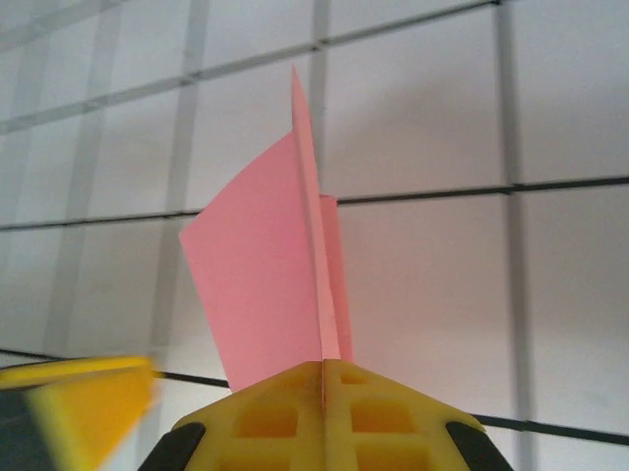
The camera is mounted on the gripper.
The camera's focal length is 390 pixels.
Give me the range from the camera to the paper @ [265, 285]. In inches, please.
8.8 in

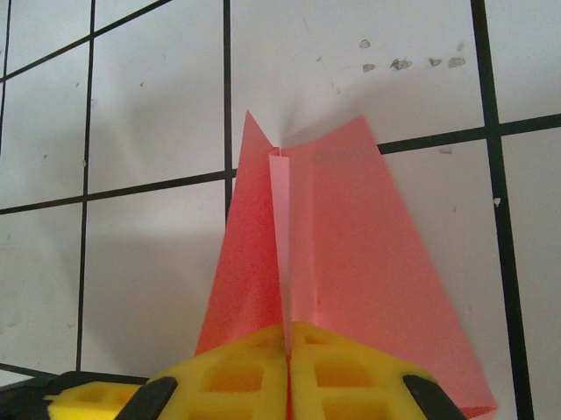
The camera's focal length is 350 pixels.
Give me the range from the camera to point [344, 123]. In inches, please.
5.1 in

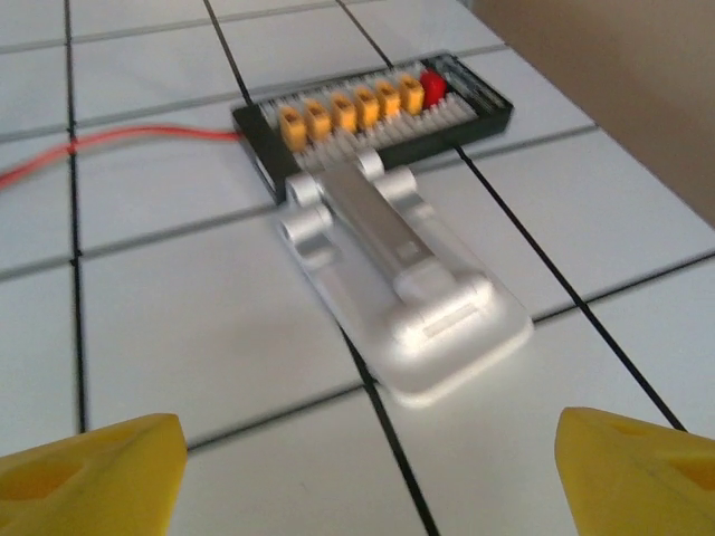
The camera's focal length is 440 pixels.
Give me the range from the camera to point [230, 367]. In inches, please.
6.7 in

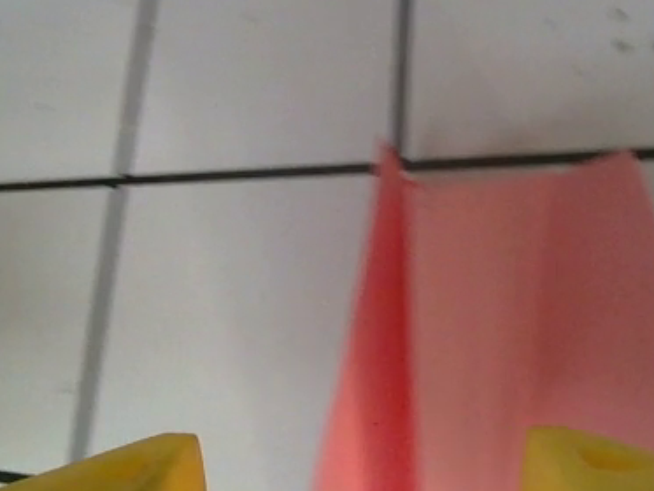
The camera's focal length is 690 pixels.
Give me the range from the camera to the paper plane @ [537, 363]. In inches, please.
7.0 in

